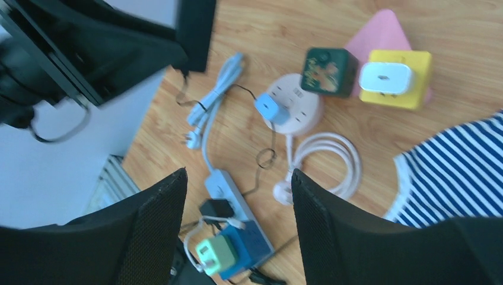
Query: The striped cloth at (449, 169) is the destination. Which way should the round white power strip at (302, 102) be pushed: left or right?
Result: right
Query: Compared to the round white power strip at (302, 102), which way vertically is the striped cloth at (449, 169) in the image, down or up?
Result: down
